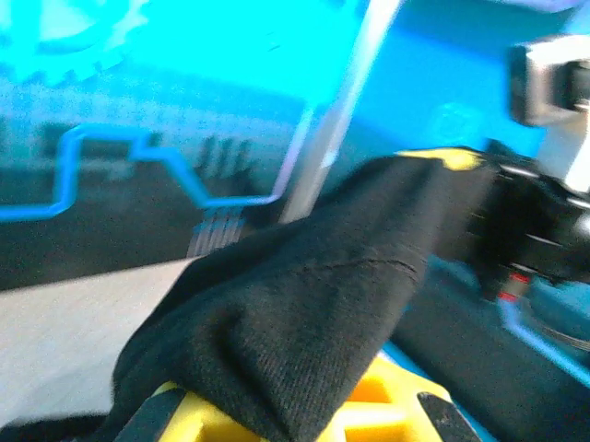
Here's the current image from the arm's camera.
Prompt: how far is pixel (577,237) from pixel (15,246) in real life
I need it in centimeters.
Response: ~67.5cm

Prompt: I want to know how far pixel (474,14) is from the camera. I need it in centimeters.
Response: ~64.5cm

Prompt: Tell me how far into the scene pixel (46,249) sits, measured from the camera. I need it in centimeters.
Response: ~57.8cm

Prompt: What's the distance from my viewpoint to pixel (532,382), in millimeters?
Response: ~635mm

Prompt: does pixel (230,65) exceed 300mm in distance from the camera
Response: Yes

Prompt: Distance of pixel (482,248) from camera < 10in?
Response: Yes

